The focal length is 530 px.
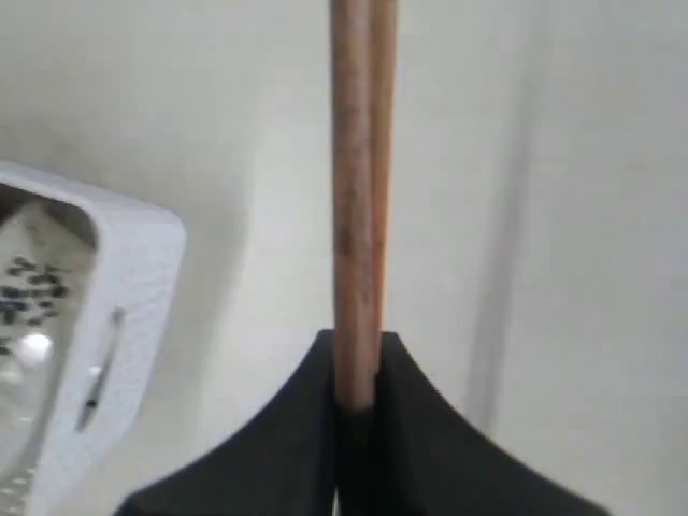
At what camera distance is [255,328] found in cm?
27.1

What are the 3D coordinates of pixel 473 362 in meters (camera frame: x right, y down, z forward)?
(0.063, 0.060, 0.258)

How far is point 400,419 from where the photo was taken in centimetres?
7.9

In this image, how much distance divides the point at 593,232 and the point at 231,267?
176mm

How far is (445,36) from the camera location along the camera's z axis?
0.254 meters

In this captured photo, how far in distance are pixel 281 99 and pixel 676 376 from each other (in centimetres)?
22.8

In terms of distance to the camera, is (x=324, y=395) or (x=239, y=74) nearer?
(x=324, y=395)

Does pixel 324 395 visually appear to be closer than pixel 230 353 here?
Yes

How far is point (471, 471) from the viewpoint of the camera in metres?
0.065

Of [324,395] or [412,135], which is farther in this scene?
[412,135]

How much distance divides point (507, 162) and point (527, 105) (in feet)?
0.091

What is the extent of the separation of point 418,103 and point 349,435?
193 millimetres

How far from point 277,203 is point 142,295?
0.077 meters

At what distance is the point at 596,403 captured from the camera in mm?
251

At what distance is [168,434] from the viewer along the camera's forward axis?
0.915 feet

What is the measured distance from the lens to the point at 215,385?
10.81 inches

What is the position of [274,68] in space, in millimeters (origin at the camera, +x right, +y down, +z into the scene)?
(-34, -85, 266)

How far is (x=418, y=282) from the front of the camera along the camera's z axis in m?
0.260

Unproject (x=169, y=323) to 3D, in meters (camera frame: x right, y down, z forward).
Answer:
(-0.090, 0.044, 0.277)

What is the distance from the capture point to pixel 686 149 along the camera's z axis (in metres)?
0.242

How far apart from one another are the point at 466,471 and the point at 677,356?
0.752 ft
